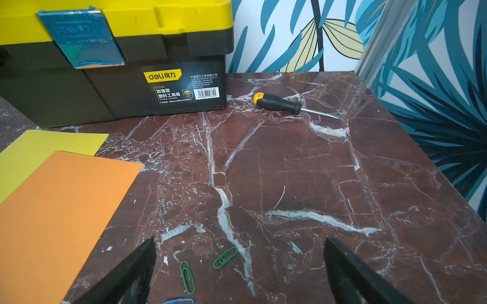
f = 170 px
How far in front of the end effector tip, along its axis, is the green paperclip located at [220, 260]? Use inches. The forward distance from the fingertips along the gripper's axis to the green paperclip located at [220, 260] is 1.9 in.
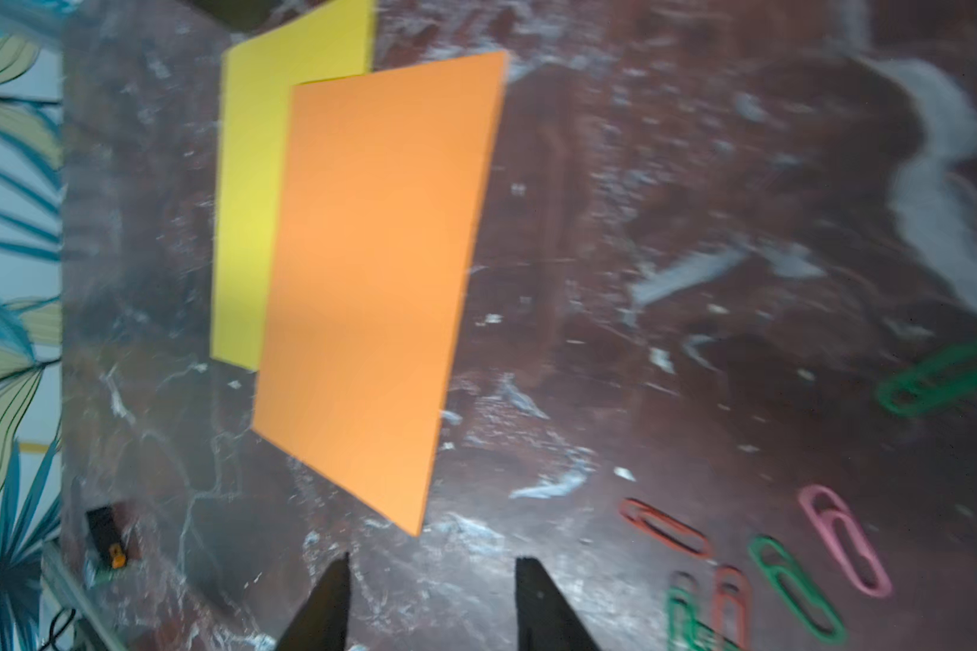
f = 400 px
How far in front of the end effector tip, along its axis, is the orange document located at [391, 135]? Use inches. The forward distance from the fingertips along the gripper's axis to the orange document located at [391, 135] is 6.6 in.
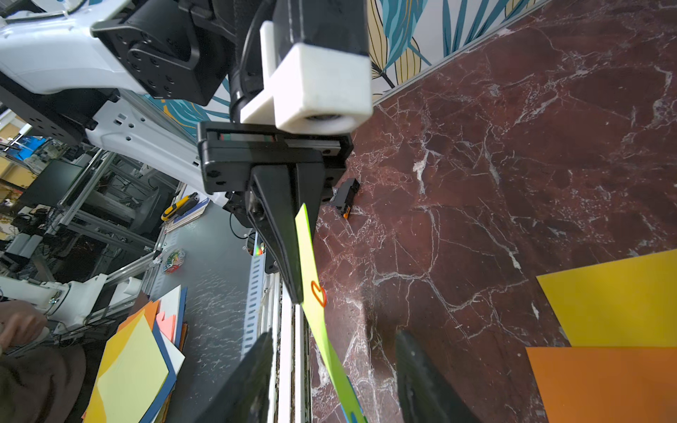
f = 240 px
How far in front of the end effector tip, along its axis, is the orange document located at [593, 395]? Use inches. The forward distance from the fingertips along the gripper's axis to the orange document located at [593, 395] is 2.4 in.
